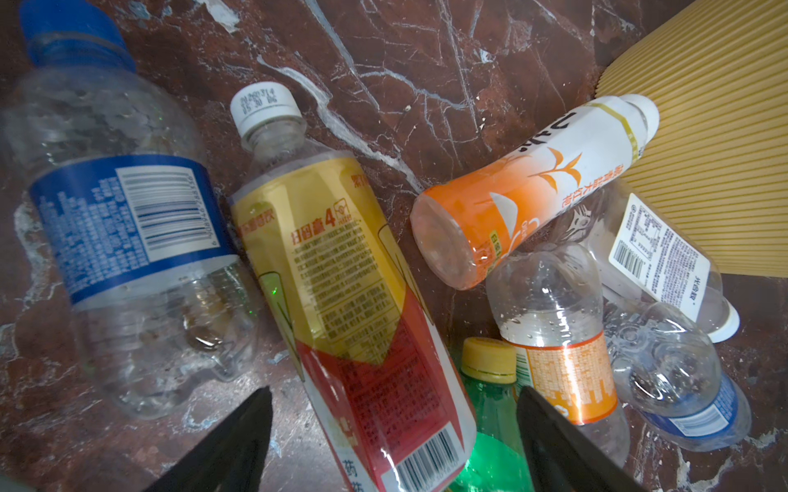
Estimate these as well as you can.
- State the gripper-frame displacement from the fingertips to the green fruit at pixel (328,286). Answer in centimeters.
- not in this picture
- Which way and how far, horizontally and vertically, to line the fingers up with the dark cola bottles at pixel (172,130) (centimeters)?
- can't see any dark cola bottles
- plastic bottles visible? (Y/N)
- Y
